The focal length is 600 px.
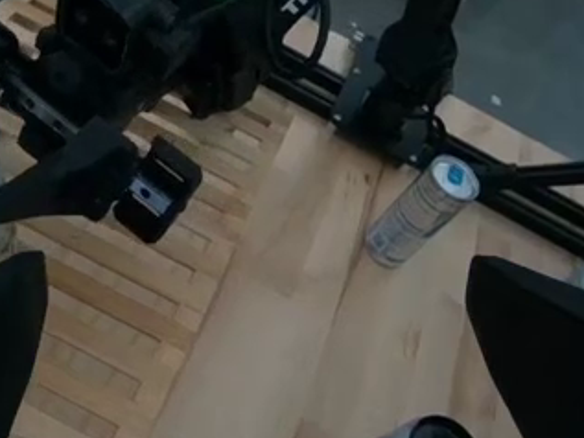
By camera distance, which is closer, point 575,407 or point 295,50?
point 575,407

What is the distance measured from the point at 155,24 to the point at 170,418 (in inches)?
13.08

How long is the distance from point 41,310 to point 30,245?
271 mm

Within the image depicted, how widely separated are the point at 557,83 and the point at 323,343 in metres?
2.65

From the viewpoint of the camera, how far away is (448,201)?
0.59 meters

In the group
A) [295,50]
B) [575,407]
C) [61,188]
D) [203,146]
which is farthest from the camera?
[295,50]

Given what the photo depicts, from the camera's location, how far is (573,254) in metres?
0.82

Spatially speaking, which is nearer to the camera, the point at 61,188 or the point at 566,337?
the point at 566,337

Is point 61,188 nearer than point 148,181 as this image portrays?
Yes

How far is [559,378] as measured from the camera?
9.2 centimetres

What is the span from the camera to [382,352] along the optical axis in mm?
618

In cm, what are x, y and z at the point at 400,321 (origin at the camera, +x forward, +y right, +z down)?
(64.8, 11.0, 10.6)

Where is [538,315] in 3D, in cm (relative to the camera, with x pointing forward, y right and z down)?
(9.4, 3.6, 1.4)

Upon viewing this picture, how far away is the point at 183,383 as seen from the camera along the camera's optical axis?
1.687ft

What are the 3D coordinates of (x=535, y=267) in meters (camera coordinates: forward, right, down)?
(0.780, 0.296, 0.059)

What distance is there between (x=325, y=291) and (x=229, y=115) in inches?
9.30

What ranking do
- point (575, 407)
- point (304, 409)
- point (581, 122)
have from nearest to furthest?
point (575, 407) → point (304, 409) → point (581, 122)

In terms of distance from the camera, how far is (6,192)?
0.25 meters

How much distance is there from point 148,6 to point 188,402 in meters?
0.34

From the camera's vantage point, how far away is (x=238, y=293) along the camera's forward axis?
0.59 metres

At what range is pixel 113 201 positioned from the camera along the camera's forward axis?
316mm

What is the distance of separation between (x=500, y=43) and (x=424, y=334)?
2.55 metres

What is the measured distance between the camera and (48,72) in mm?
308
